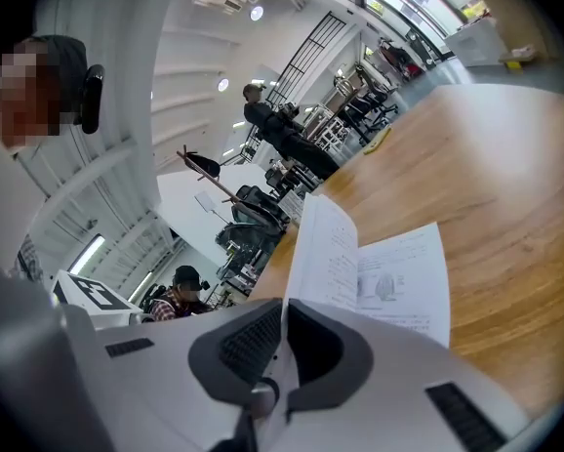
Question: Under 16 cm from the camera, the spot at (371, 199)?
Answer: no

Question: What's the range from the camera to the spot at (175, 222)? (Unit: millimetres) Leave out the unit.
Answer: 2799

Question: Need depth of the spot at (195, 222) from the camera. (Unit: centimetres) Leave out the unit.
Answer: 309.6

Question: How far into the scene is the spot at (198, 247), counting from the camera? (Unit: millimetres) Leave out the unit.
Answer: 2908

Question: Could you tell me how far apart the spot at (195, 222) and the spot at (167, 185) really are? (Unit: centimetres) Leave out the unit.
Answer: 121.4

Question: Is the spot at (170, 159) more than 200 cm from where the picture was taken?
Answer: yes

